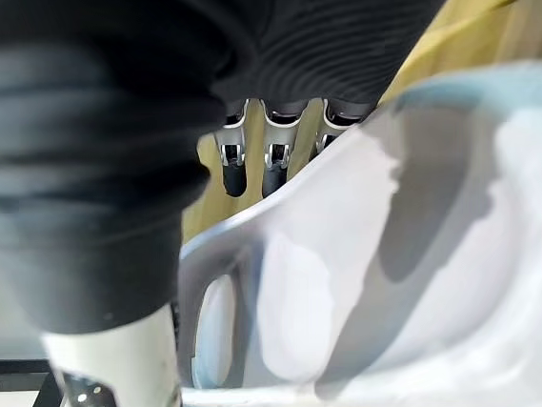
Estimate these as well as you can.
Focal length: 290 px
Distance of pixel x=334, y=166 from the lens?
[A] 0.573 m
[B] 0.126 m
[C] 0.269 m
B
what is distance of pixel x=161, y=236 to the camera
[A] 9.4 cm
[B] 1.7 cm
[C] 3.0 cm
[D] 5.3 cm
D
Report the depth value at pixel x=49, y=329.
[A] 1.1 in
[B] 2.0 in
B
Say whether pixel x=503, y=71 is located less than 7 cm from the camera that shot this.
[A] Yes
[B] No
B
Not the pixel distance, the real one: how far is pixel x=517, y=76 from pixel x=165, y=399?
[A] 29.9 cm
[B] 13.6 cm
B
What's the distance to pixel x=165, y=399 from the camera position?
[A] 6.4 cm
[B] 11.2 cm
A
